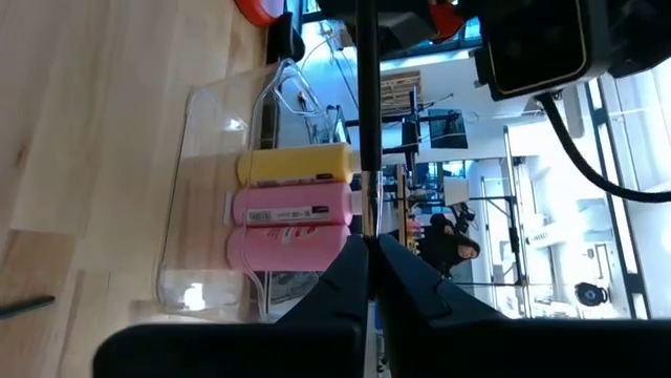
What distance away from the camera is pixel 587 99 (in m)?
3.734

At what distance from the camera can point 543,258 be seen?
425.4cm

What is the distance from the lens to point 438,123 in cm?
344.0

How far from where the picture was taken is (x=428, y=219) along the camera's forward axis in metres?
3.343

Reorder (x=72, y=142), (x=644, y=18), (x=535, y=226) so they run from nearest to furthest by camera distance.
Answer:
1. (x=644, y=18)
2. (x=72, y=142)
3. (x=535, y=226)

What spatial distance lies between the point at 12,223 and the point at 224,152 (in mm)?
224

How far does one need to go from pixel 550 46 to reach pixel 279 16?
1.457ft

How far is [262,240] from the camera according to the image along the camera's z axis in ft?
1.234

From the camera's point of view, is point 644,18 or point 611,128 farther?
point 611,128

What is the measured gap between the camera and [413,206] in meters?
3.354

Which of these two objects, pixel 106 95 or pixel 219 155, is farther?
pixel 219 155

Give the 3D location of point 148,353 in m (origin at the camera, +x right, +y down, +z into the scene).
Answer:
(-0.020, 0.017, 0.034)

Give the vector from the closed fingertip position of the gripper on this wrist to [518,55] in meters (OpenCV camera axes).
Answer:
(0.081, -0.088, 0.066)

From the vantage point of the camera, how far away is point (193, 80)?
1.159 feet

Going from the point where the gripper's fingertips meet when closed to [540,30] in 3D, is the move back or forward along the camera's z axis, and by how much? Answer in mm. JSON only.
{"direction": "forward", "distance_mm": 58}

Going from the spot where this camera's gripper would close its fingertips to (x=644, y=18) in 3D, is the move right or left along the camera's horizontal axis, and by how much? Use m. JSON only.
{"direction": "right", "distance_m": 0.152}

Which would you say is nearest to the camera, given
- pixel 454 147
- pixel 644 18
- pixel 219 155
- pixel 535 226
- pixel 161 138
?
pixel 644 18

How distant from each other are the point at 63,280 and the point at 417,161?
3770 mm

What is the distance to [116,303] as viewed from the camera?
252 millimetres

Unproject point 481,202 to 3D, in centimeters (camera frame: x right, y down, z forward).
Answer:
(163.6, 15.1, 396.2)

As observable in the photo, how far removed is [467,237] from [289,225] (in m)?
3.083

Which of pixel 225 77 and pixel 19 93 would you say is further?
pixel 225 77

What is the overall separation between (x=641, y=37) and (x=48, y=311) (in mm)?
380

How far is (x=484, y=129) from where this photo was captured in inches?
185.09

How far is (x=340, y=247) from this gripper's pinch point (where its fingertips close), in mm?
246

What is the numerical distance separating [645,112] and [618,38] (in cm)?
426.0

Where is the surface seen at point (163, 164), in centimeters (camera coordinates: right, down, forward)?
(-16.2, -2.3, 30.6)
